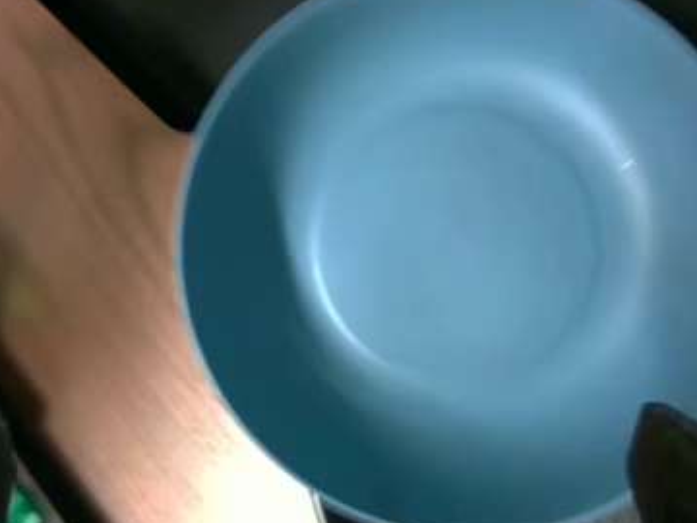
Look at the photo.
In this image, the depth of the point at [432, 33] is roughly 24.0 cm.
Between the point at [343, 378] and the point at [82, 210], the greater distance from the camera belongs to the point at [82, 210].
The point at [463, 165] lies at roughly 27.2 cm from the camera.
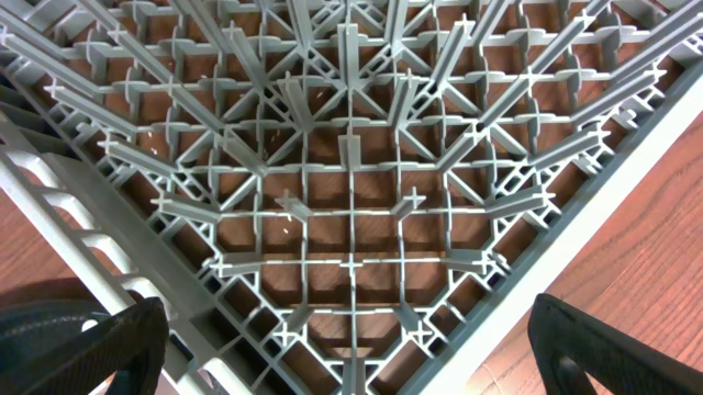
In this image, the depth of the point at [97, 315] is roughly 27.6 cm.
The point at [193, 128] lies at roughly 29.7 cm from the camera.
